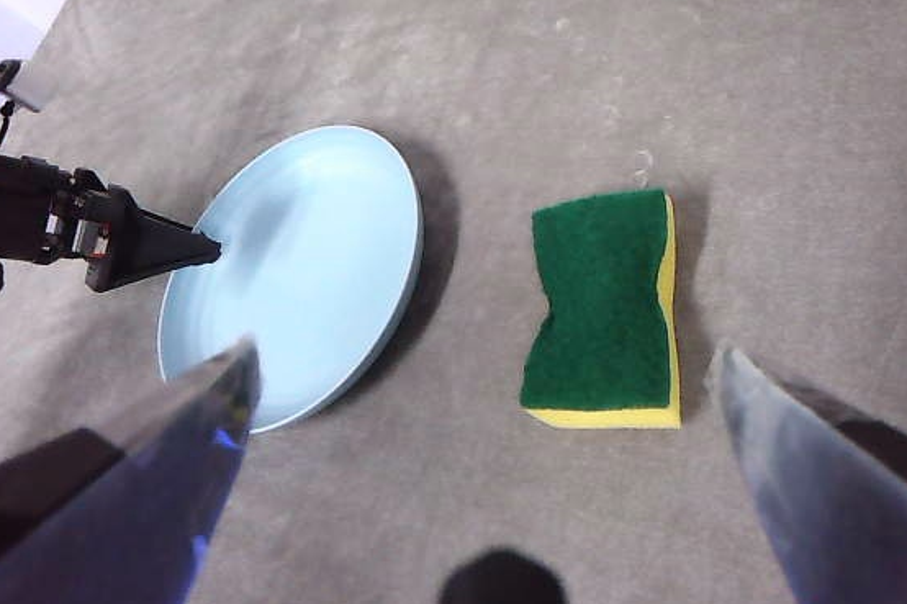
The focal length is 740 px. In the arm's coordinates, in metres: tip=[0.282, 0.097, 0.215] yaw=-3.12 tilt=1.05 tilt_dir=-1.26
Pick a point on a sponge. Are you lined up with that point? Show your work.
Sponge: pixel (603, 359)
Spot straight below the gripper: (727, 562)
Gap right in the image: about -0.030 m
Gap up in the image: about 0.074 m
Image right, in the arm's axes = (cos(yaw), sin(yaw)) = (cos(-3.12), sin(-3.12)) = (-1.000, -0.022)
Image up, in the arm's axes = (-sin(yaw), cos(yaw)) = (0.022, -1.000)
Move = gap right * image right + gap up * image up = -0.030 * (-1.000, -0.022) + 0.074 * (0.022, -1.000) = (0.032, -0.073) m
Target = tip + move = (0.282, 0.097) + (0.032, -0.073) = (0.314, 0.024) m
Distance to move = sqrt(0.032^2 + (-0.073)^2) = 0.080 m
Lined up (within 0.02 m)? 0.080 >= 0.02, so no
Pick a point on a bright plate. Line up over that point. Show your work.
Bright plate: pixel (316, 225)
Spot straight below the gripper: (727, 562)
Gap right in the image: about -0.223 m
Gap up in the image: about 0.217 m
Image right, in the arm's axes = (cos(yaw), sin(yaw)) = (cos(-3.12), sin(-3.12)) = (-1.000, -0.022)
Image up, in the arm's axes = (-sin(yaw), cos(yaw)) = (0.022, -1.000)
Move = gap right * image right + gap up * image up = -0.223 * (-1.000, -0.022) + 0.217 * (0.022, -1.000) = (0.228, -0.212) m
Target = tip + move = (0.282, 0.097) + (0.228, -0.212) = (0.510, -0.115) m
Distance to move = sqrt(0.228^2 + (-0.212)^2) = 0.311 m
Lined up before the move (within 0.02 m)? 0.311 >= 0.02, so no
